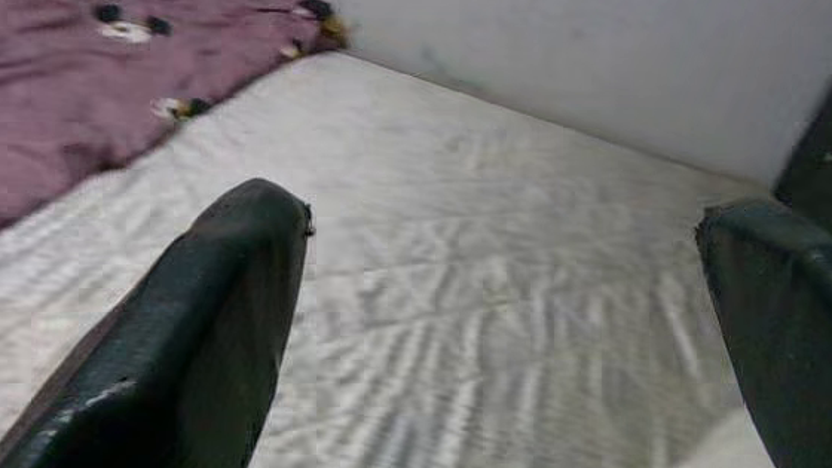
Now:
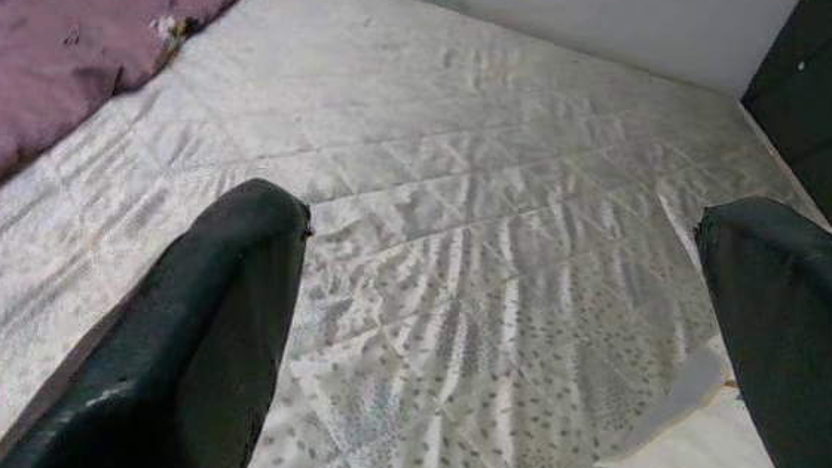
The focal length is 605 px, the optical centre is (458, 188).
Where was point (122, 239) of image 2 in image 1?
[59, 316]
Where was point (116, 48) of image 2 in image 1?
[113, 126]
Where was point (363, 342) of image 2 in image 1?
[281, 443]
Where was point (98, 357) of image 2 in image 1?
on the gripper
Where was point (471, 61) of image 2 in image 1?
[477, 146]
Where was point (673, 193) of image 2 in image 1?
[678, 290]
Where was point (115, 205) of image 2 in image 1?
[62, 281]
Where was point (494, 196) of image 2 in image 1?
[469, 287]
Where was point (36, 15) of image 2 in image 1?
[48, 95]
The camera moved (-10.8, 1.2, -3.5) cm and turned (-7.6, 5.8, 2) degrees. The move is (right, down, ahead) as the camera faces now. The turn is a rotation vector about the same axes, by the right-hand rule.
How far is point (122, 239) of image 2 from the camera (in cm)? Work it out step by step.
In image 1: (59, 316)
Lens distortion: small
Corrected for the turn = (59, 316) rotated by (7.6, -5.8, -2) degrees = (-22, 256)
Parallax in x = -22 - 122 = -144 px
Pixels from centre = -22 - 458 = -480 px
Depth = (focal length · move right - pixels from centre · move ahead) / parallax = (605 · (-10.8) - (-480) · (-3.5)) / (-144) = (-6534 - 1680) / (-144) = -8214 / (-144) = 57.0 cm
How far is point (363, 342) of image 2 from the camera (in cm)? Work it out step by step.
In image 1: (281, 443)
Lens distortion: small
Corrected for the turn = (281, 443) rotated by (7.6, -5.8, -2) degrees = (230, 367)
Parallax in x = 230 - 363 = -133 px
Pixels from centre = 230 - 458 = -228 px
Depth = (focal length · move right - pixels from centre · move ahead) / parallax = (605 · (-10.8) - (-228) · (-3.5)) / (-133) = (-6534 - 798) / (-133) = -7332 / (-133) = 55.1 cm
